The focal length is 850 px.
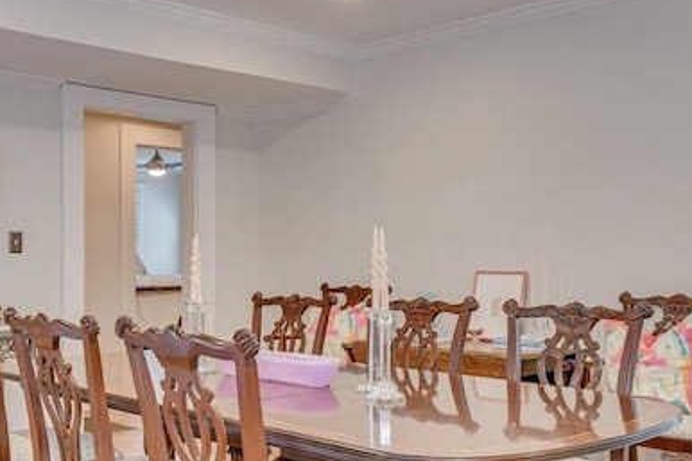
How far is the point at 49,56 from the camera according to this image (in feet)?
13.3

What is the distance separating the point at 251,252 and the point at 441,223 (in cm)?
150

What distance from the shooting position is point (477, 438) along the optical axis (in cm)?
184

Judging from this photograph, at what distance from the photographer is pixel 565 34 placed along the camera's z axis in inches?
170

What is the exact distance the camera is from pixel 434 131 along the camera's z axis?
4.81 m

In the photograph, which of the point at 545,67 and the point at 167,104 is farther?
the point at 167,104

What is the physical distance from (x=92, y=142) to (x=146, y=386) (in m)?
5.15

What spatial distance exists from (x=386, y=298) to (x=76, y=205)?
297 centimetres

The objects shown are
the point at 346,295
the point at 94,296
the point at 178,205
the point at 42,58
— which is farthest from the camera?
the point at 178,205

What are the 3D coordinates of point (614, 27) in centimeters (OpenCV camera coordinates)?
(125, -95, 415)

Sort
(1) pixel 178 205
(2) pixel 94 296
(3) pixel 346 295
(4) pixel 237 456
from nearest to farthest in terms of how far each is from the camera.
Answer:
(4) pixel 237 456
(3) pixel 346 295
(2) pixel 94 296
(1) pixel 178 205

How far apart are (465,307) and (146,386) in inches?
58.8

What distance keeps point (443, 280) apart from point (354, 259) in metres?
0.68

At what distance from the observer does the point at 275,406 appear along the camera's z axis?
7.22 feet

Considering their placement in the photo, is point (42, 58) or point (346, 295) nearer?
point (42, 58)

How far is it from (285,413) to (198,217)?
3408 mm

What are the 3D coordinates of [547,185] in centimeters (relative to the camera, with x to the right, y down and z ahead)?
(99, -22, 436)

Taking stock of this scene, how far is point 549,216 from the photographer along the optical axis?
14.3ft

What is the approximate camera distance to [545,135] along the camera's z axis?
437 cm

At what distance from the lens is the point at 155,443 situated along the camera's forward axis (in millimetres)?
1844

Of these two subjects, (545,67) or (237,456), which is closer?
(237,456)

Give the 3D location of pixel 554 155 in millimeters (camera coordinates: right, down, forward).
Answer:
(1023, -371, 4342)

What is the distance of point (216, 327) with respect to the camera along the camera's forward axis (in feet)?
17.9
